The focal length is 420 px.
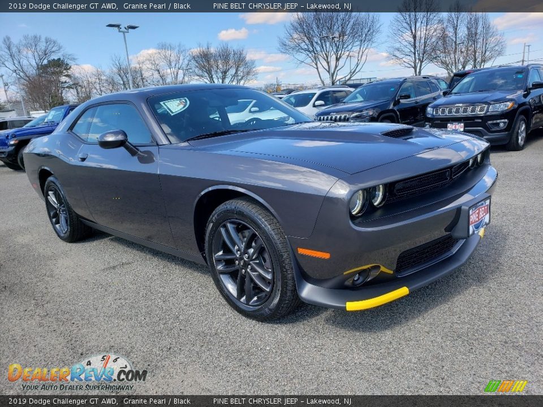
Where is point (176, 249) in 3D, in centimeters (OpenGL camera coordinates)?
(-67, -32, -295)

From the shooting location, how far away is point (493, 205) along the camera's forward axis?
175 inches

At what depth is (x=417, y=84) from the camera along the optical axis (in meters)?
10.1

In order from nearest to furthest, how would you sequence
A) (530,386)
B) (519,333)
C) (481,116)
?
1. (530,386)
2. (519,333)
3. (481,116)

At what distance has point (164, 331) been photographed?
248 cm

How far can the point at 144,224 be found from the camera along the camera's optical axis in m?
3.09

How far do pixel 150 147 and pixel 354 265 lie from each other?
1693mm

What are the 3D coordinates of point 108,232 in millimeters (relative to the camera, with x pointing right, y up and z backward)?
(-1432, -257, -3682)

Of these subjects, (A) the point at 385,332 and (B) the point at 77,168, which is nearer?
(A) the point at 385,332

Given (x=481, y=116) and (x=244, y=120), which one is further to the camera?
(x=481, y=116)

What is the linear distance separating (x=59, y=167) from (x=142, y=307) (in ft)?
6.49

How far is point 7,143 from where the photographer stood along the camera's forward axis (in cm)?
1091

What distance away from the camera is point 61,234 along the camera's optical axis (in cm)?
445

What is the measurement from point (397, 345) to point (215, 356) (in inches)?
37.3

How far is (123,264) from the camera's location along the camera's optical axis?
3615 mm

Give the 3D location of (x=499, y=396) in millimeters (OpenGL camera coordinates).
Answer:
(953, -808, -1749)

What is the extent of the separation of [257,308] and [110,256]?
6.62 ft

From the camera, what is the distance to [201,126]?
300cm

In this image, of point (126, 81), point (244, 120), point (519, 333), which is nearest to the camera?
point (519, 333)

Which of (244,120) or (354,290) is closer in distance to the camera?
(354,290)

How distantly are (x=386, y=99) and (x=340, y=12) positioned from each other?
2594cm

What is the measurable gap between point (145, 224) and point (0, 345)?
3.73 feet

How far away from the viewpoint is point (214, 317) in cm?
259
